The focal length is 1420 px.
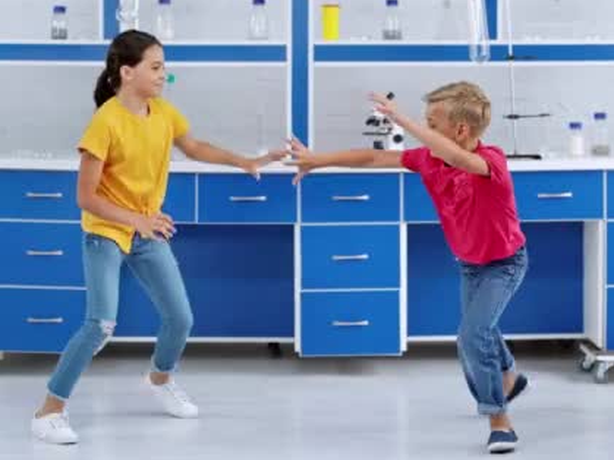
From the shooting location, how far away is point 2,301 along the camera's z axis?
5.33 metres

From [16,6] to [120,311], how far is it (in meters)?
1.52

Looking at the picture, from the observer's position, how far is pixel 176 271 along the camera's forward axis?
4.40 meters

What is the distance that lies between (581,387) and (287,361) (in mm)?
1204

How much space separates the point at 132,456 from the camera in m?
4.04

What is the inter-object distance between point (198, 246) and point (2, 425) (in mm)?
1290

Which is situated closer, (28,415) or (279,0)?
(28,415)

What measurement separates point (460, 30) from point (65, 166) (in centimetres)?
184

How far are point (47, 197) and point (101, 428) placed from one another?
1.17 meters

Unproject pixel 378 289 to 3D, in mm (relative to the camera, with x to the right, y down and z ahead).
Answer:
(268, 222, 5276)

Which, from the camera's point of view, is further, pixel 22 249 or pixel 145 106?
pixel 22 249

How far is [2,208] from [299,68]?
1.28 m

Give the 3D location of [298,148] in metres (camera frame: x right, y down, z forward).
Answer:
(-0.03, -0.24, 4.17)

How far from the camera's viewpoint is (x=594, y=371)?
5.28 m

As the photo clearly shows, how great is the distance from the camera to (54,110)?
20.1 feet

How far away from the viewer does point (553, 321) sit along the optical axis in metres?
5.55

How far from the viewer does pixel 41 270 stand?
17.4ft

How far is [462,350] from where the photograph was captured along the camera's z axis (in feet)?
13.6

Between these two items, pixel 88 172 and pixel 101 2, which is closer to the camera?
pixel 88 172

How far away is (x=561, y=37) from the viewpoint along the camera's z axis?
20.0 ft

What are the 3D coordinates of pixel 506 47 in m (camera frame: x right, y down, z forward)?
(0.80, -0.73, 5.67)
